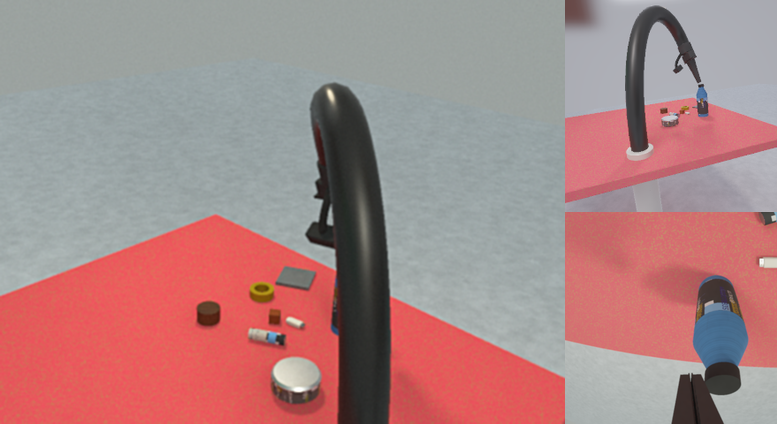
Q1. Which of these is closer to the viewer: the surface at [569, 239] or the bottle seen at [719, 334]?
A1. bottle seen at [719, 334]

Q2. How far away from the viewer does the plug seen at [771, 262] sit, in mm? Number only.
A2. 207

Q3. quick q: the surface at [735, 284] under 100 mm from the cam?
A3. no

